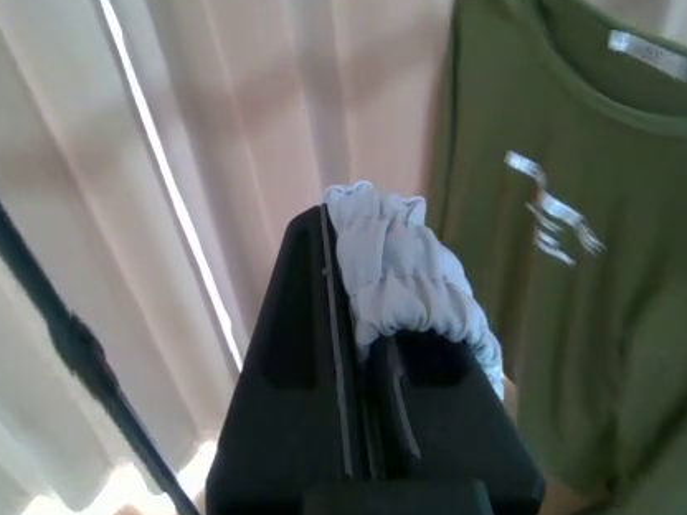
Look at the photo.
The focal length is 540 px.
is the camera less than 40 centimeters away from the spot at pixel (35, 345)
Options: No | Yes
No
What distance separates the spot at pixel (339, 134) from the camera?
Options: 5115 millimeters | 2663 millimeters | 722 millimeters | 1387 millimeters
722 millimeters
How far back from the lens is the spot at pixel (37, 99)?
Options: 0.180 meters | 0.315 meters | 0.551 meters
0.551 meters
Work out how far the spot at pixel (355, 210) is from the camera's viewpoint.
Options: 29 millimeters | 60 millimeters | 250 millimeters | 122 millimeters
122 millimeters
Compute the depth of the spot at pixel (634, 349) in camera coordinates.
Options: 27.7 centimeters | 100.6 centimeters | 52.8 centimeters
52.8 centimeters
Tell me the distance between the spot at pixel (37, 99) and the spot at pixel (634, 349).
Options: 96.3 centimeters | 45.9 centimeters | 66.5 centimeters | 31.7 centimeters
66.5 centimeters
